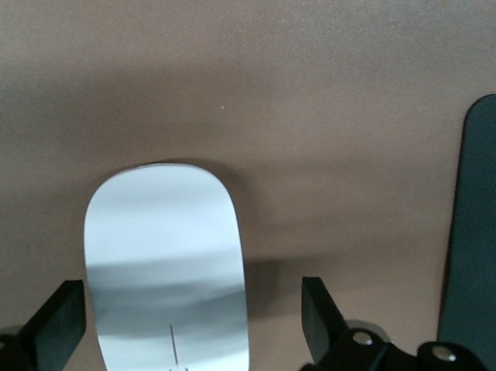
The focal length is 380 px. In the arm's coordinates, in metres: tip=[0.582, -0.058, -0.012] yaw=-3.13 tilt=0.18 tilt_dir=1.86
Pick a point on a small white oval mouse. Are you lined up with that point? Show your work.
Small white oval mouse: at (168, 267)
Where the gripper would land: (194, 286)
Offset right in the picture: about -0.009 m
Offset up in the picture: about 0.021 m
Picture right, in the arm's axes = (cos(yaw), sin(yaw)) = (cos(-3.13), sin(-3.13)) = (-1.000, -0.012)
Picture up, in the arm's axes = (-sin(yaw), cos(yaw)) = (0.012, -1.000)
Move = offset right * picture right + offset up * picture up = -0.009 * (-1.000, -0.012) + 0.021 * (0.012, -1.000) = (0.009, -0.021) m
Goal = tip + move = (0.582, -0.058) + (0.009, -0.021) = (0.591, -0.079) m
Distance to move = sqrt(0.009^2 + (-0.021)^2) = 0.023 m
Lined up (within 0.02 m)? 0.023 >= 0.02, so no
